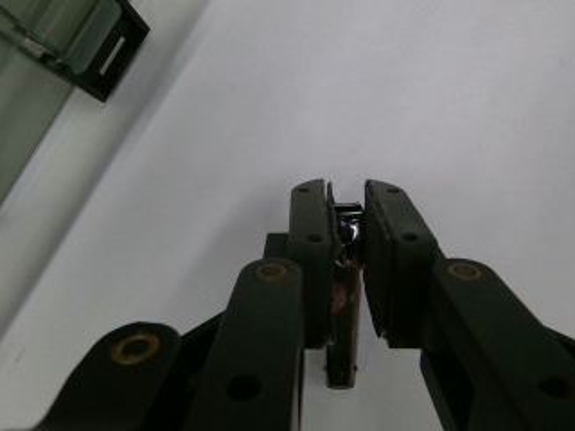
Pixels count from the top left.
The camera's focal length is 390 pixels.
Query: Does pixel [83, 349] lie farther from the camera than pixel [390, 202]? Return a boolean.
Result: true
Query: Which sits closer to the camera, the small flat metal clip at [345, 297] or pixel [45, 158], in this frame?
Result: the small flat metal clip at [345, 297]
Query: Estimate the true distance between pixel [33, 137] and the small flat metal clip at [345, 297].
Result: about 101 millimeters
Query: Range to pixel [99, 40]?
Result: about 102 millimeters
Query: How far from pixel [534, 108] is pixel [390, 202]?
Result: about 80 millimeters
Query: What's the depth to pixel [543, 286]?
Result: about 127 millimeters
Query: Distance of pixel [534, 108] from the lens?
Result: about 128 millimeters
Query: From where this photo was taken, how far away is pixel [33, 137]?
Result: about 119 millimeters
